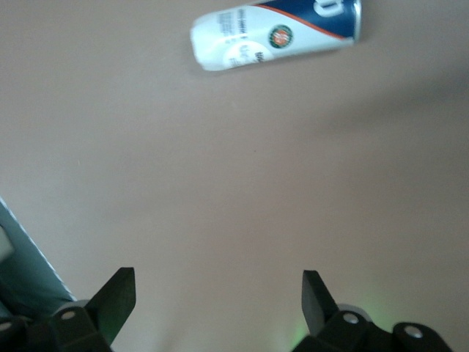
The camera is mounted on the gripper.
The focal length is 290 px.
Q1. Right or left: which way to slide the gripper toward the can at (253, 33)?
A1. right

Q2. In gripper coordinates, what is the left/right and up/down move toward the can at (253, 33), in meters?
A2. 0.030 right and 0.227 up

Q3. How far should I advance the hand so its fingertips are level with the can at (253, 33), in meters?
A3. 0.210

